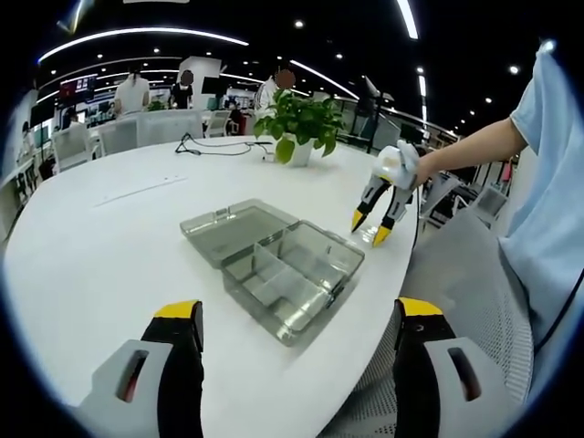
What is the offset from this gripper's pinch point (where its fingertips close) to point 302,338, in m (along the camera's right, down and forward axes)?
(0.003, 0.074, 0.065)

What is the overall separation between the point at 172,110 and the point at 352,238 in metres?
1.20

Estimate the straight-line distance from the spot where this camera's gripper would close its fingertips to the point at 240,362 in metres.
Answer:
0.10

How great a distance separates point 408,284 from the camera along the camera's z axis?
297mm

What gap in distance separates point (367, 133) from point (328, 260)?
2.07 metres

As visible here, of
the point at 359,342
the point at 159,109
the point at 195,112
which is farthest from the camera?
the point at 159,109

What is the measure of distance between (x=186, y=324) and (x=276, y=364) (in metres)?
0.13

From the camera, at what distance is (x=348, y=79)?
160.22 inches

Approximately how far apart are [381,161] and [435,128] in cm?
597.6

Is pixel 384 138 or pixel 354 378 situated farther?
pixel 384 138

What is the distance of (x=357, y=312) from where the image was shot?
0.22 metres

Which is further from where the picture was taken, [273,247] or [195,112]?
[195,112]

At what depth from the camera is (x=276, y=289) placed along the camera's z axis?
233 millimetres

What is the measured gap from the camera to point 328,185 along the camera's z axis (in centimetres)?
62.1

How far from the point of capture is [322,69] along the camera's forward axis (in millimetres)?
4012

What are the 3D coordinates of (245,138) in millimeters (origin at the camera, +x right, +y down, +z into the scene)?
(-333, -523, 1156)

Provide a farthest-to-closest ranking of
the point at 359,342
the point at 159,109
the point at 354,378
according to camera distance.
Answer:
the point at 159,109 > the point at 359,342 > the point at 354,378

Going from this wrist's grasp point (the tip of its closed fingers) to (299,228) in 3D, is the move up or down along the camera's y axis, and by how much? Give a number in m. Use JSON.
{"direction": "up", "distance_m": 0.042}

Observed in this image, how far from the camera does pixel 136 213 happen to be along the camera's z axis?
290 millimetres

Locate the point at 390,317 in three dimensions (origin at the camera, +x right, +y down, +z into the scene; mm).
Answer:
(130, 138, 219)

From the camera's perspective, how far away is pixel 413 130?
401.0cm

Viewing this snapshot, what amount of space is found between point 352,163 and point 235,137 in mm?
762

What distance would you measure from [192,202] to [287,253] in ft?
0.80

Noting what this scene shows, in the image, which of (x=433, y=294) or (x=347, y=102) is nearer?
(x=433, y=294)

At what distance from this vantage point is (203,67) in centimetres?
353.8

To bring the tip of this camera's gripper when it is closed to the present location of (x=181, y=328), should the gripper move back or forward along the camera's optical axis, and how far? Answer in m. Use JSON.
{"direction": "back", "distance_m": 0.049}

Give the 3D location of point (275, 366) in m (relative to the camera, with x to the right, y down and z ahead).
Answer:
(-0.021, 0.146, 0.147)
